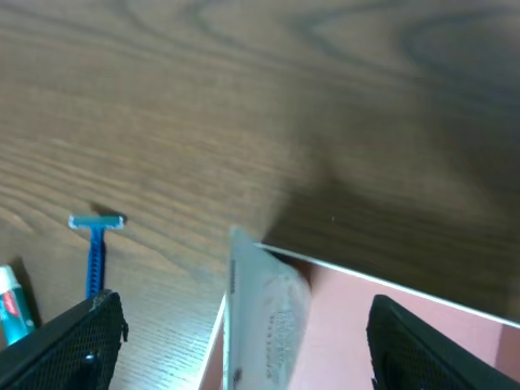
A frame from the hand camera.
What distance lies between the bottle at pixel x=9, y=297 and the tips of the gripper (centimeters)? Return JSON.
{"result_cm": 29.8}
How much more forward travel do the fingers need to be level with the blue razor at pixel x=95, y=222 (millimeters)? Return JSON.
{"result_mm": 201}
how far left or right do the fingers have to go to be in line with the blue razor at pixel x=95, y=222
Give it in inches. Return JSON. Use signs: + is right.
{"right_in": -5.1}
